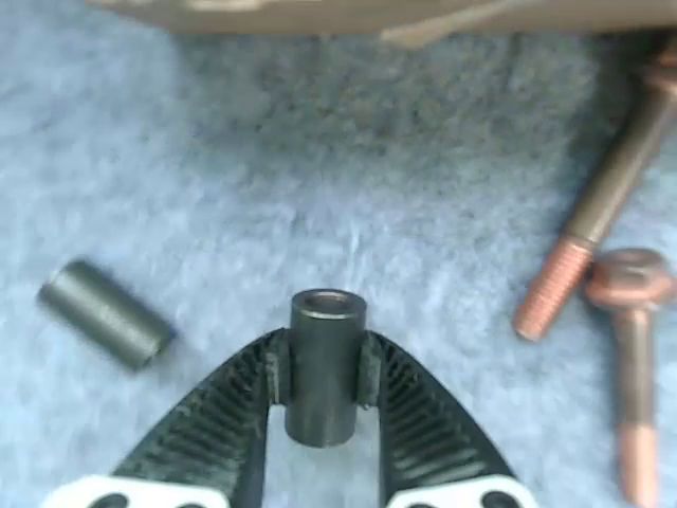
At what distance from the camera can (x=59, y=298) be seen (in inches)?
5.06

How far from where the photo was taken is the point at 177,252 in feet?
0.449

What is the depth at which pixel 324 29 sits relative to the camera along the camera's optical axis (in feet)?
0.343

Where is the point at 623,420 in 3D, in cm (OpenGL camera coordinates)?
(7.2, -4.4, -12.6)

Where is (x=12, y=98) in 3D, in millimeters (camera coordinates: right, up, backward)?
(-93, 43, -131)

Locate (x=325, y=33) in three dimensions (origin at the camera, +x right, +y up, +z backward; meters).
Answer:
(-0.006, 0.052, -0.112)

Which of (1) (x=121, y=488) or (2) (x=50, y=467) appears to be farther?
(2) (x=50, y=467)

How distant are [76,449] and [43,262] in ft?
0.215

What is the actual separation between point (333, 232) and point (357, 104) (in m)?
0.034

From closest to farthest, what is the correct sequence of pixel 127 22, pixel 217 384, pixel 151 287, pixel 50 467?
pixel 217 384 < pixel 127 22 < pixel 151 287 < pixel 50 467

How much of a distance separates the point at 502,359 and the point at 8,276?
14.9 centimetres

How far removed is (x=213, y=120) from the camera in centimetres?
12.5

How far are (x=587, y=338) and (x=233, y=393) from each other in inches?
3.64

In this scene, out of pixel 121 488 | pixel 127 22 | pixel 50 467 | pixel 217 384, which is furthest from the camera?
pixel 50 467

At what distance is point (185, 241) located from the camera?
135mm

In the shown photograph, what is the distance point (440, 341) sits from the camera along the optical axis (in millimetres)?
133

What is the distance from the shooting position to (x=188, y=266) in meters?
0.137

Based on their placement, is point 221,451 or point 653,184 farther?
point 653,184

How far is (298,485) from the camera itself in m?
0.153

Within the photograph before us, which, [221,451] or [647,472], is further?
[647,472]

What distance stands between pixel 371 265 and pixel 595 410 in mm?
74

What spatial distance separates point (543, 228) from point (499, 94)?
3.5 cm

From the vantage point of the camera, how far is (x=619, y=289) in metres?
0.109
